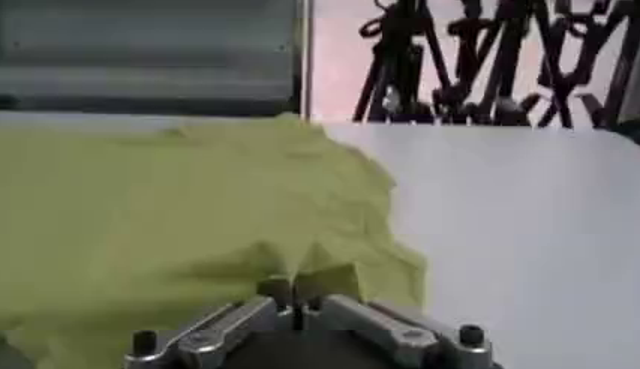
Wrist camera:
The T-shirt seen at (95, 228) lies at roughly 38.1 cm from the camera.
The spot at (159, 87) lies at roughly 108.5 cm from the camera.
The spot at (493, 191) lies at roughly 47.7 cm from the camera.
The spot at (174, 122) lies at roughly 63.8 cm from the camera.
